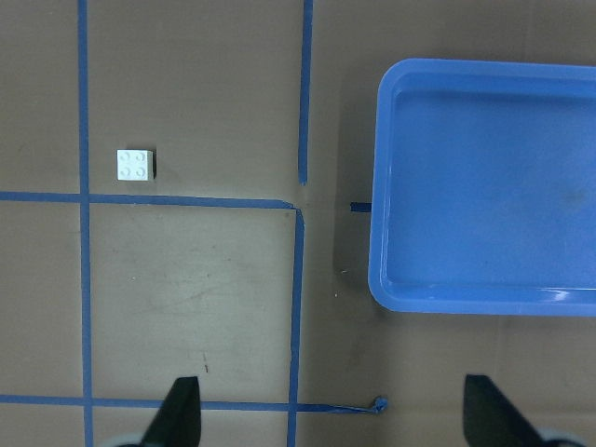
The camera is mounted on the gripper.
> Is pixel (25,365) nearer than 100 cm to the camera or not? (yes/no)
yes
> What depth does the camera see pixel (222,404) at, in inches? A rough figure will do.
20 in
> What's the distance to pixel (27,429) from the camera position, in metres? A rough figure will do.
0.51 m
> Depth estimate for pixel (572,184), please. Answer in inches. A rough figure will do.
19 in
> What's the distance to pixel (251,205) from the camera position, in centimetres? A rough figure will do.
48 cm
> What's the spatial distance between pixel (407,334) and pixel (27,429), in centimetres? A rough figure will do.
46 cm
